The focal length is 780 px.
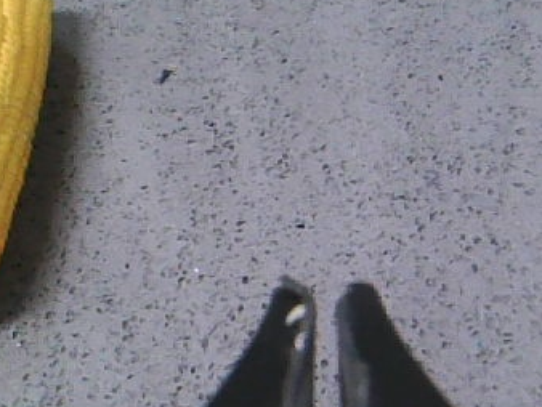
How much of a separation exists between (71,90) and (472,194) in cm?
16.0

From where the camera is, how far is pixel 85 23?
337 millimetres

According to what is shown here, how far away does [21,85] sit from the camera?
0.894 ft

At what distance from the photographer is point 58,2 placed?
13.70 inches

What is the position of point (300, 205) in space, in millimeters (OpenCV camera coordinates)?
(10, 1, 262)

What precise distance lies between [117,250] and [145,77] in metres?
0.08

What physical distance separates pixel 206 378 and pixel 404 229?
0.08 m

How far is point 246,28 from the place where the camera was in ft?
1.06

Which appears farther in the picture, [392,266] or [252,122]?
[252,122]

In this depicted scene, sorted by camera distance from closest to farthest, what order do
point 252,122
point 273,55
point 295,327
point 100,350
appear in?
point 295,327, point 100,350, point 252,122, point 273,55

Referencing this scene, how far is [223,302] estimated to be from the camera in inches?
9.57

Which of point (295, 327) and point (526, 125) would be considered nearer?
point (295, 327)

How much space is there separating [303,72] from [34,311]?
12.9 centimetres

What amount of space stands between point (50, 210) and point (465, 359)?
0.14 meters

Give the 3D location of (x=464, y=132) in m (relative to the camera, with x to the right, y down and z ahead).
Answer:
(0.068, -0.025, 0.273)

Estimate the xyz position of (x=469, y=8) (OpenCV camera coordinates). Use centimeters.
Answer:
(8.2, -8.0, 31.4)

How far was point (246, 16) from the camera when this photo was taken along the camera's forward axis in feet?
1.07

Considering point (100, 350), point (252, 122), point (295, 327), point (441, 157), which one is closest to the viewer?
point (295, 327)

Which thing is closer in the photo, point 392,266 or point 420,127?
point 392,266

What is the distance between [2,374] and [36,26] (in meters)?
0.13

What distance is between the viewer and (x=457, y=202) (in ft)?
0.84

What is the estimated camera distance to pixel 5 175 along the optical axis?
0.829 feet

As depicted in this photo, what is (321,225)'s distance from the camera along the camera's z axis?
25.6cm
